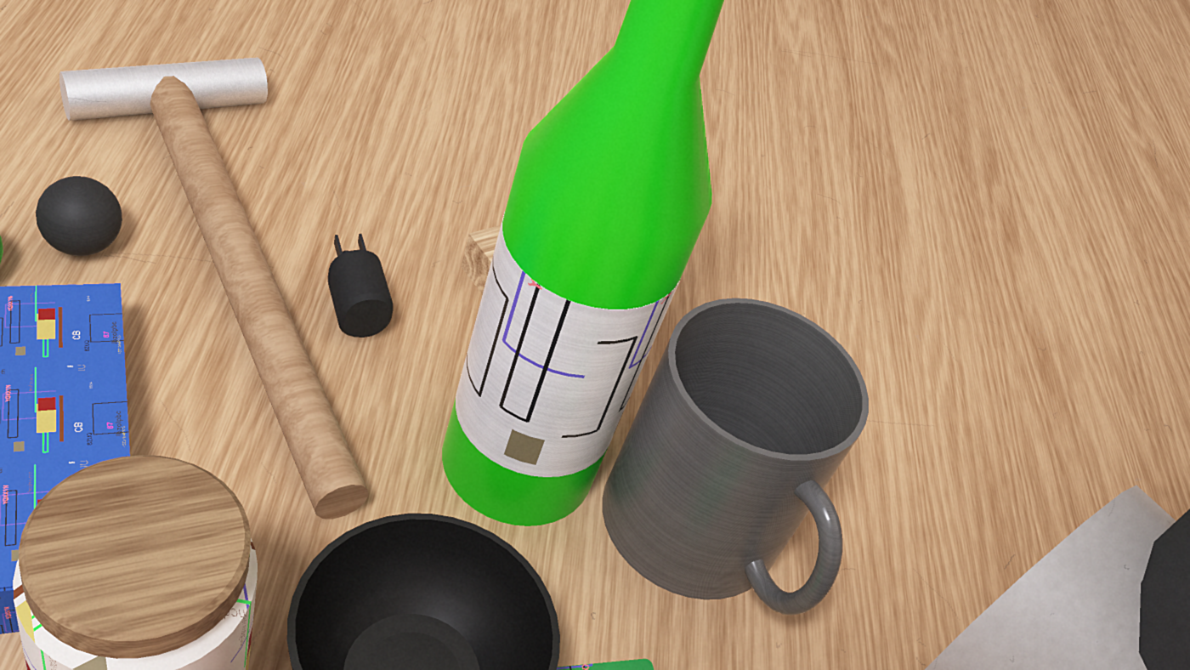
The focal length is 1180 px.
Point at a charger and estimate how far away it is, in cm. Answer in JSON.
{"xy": [359, 291], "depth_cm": 59.0}
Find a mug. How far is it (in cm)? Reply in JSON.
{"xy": [722, 485], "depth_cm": 49.7}
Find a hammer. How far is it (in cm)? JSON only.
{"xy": [233, 249], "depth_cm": 59.8}
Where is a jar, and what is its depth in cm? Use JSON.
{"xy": [137, 570], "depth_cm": 36.5}
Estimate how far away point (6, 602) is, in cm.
44.8
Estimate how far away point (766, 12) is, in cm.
95.4
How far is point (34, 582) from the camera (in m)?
0.355
